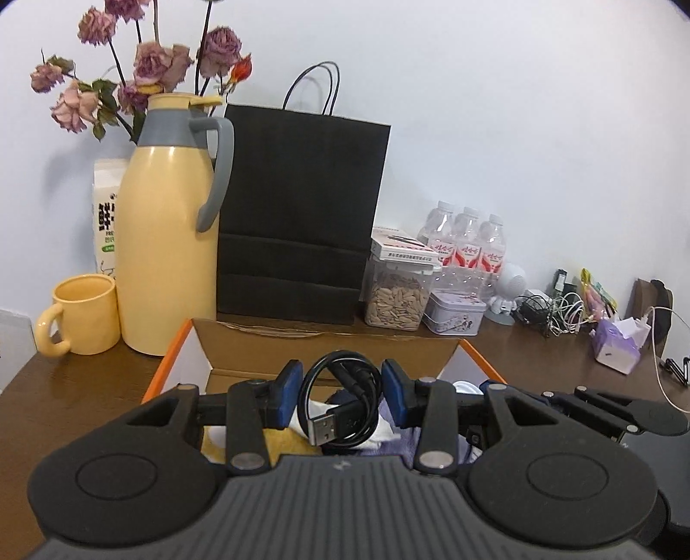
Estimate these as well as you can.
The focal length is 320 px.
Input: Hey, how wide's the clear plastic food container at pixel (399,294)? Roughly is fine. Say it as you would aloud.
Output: One hundred three millimetres.
